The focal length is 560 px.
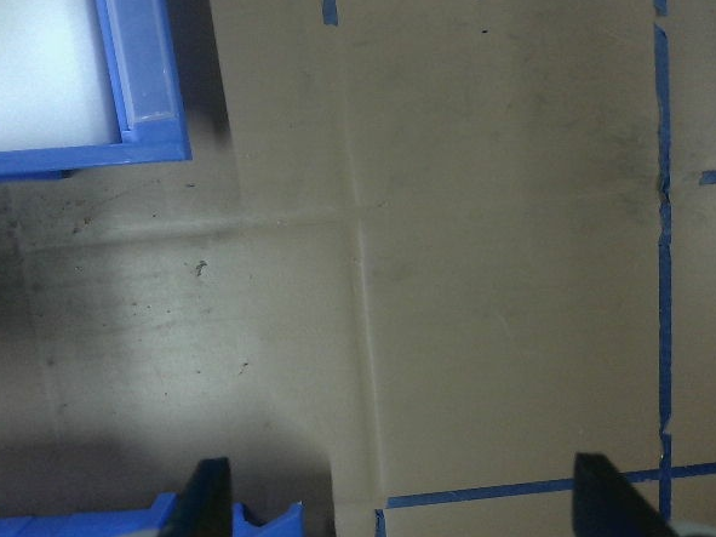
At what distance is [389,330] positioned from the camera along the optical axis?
1.415 feet

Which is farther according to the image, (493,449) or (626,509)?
(493,449)

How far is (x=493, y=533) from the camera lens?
18.27 inches

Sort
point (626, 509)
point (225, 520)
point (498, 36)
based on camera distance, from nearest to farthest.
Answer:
point (626, 509)
point (225, 520)
point (498, 36)

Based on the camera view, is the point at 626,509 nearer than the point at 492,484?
Yes

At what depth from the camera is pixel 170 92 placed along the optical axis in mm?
349

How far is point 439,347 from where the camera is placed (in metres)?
0.43

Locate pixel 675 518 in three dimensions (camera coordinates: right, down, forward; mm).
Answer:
(265, 209, 466)

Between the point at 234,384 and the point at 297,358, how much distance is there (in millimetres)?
54

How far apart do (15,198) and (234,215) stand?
6.26 inches

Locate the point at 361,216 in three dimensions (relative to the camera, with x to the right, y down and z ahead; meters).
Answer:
(0.003, -0.039, 0.416)

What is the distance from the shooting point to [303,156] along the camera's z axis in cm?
40.7

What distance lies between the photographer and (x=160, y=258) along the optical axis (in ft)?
1.37

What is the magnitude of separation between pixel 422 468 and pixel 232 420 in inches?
6.18

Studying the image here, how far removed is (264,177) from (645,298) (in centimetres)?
30.4

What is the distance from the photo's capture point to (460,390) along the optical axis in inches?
17.39

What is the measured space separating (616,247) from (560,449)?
0.548 feet

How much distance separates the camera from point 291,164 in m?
0.41

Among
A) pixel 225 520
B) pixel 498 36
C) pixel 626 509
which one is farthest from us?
pixel 498 36

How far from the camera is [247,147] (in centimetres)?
40.5

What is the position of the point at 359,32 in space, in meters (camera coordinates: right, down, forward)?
(0.001, -0.166, 0.394)

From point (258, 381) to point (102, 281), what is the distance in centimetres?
13.9

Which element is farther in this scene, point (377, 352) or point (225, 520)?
point (377, 352)
